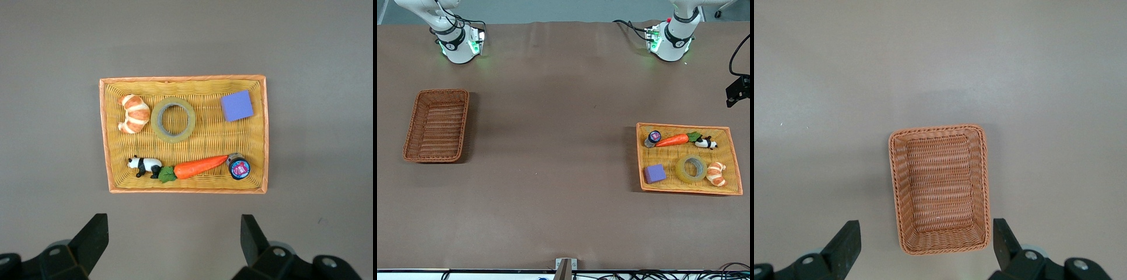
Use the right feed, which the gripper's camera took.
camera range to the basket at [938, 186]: 64 cm
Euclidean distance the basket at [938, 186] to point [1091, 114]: 47 cm
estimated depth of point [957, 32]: 59 cm
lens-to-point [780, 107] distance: 61 cm
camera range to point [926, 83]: 61 cm
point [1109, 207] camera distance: 65 cm
